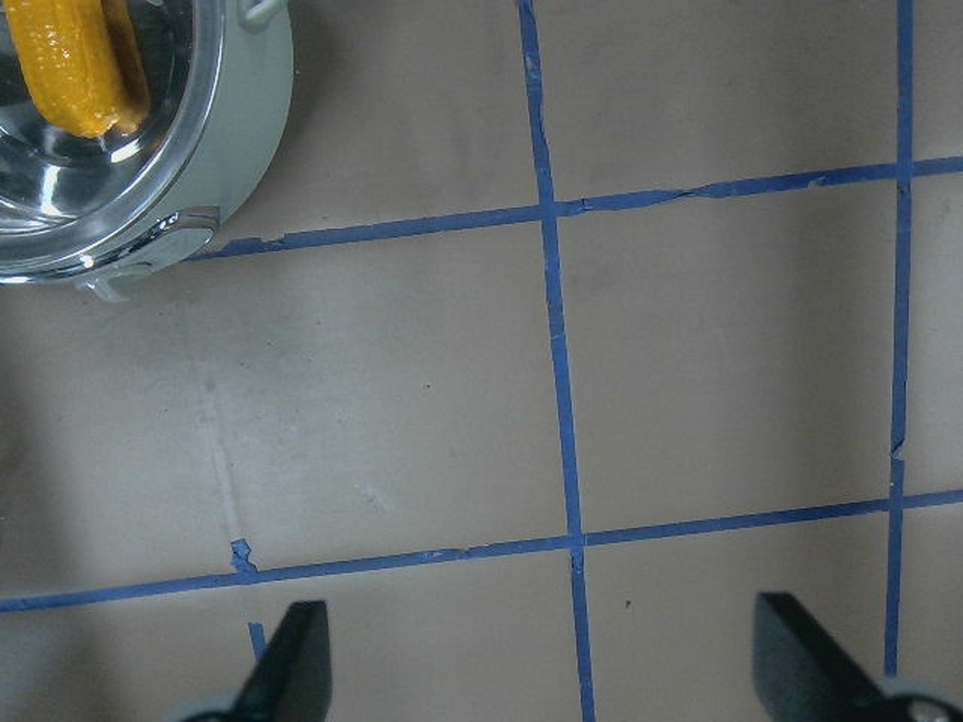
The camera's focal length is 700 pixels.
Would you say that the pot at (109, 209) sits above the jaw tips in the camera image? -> Yes.
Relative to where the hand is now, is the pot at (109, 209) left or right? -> Left.
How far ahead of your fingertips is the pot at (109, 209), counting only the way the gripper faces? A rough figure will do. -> 17cm ahead.
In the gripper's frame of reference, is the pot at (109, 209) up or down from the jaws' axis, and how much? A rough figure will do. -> It's 11cm up.
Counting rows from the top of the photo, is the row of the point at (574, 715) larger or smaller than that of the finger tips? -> The row number is larger for the point at (574, 715).
